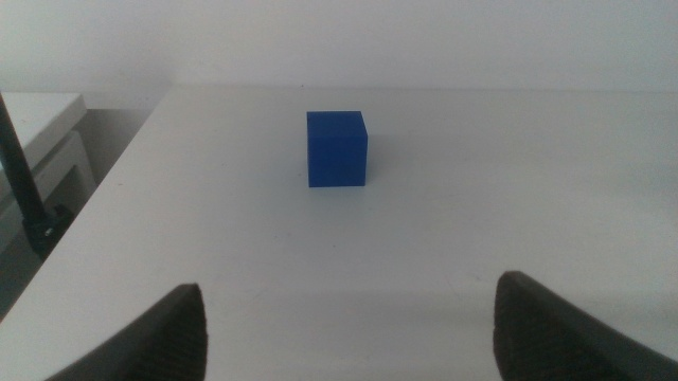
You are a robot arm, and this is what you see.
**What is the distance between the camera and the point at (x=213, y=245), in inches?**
14.5 in.

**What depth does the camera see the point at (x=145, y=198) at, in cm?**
41.9 cm.

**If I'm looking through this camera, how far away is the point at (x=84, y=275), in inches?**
13.3 in.

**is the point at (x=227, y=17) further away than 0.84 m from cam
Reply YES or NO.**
NO.

